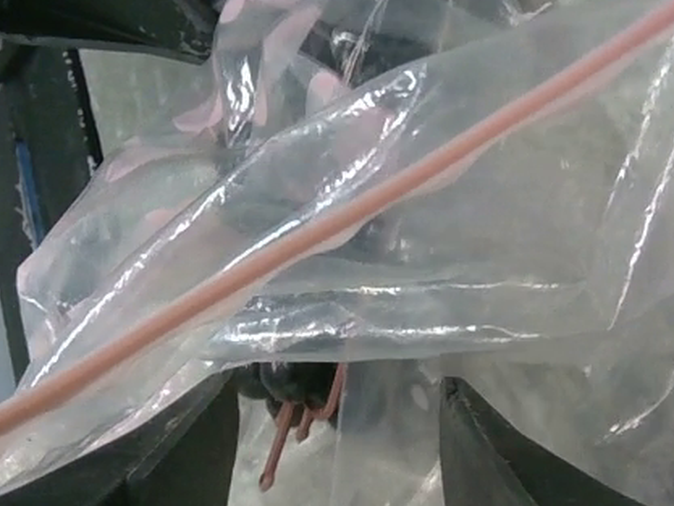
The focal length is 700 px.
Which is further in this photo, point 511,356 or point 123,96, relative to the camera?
point 123,96

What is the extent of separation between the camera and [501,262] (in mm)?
186

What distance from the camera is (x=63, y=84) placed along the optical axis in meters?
0.379

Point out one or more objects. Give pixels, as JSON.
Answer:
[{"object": "pink zip strip", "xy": [391, 193]}]

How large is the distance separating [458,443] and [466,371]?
0.306ft

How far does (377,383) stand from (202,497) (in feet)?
0.386

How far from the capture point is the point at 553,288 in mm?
184

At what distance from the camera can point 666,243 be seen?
0.169 meters

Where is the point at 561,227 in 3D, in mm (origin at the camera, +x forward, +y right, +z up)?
(184, 59, 7)

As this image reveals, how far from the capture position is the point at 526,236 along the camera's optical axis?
187 millimetres

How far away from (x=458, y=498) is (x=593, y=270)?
8.9 centimetres

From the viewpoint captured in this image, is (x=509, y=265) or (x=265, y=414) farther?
(x=265, y=414)

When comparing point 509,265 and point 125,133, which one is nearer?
point 509,265

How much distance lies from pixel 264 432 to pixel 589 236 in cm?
14.3

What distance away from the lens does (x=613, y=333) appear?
0.576 feet

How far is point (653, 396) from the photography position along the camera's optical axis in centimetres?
16.8

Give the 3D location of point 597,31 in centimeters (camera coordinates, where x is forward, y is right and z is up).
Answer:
(18.3, 6.7, 5.7)

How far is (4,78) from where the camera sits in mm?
420
